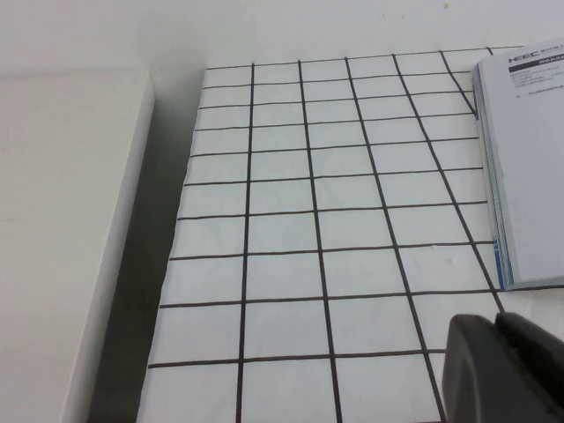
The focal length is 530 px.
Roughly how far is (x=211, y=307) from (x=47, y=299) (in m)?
0.108

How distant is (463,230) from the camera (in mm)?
376

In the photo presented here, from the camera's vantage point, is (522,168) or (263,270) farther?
(522,168)

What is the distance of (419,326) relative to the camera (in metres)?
0.316

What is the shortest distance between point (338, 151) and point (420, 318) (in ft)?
0.618

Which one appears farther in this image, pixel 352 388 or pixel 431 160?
pixel 431 160

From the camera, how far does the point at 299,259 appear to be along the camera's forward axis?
36.4 cm

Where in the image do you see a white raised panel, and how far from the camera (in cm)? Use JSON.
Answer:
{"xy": [62, 228], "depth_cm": 40.1}

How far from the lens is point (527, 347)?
94mm

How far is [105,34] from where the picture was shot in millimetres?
572

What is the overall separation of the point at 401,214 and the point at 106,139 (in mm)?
278

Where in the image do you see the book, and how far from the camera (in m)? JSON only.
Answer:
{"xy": [529, 158], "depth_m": 0.436}

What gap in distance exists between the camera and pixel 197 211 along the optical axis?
0.411m

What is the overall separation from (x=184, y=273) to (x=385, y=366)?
0.479 feet

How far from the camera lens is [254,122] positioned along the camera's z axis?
1.667 ft

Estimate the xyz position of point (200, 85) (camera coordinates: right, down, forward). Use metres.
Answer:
(-0.090, -0.153, 0.615)

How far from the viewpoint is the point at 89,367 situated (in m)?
0.321

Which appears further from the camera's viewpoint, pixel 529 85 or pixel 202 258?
pixel 529 85

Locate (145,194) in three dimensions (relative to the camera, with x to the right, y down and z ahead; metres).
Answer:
(-0.175, -0.032, 0.702)
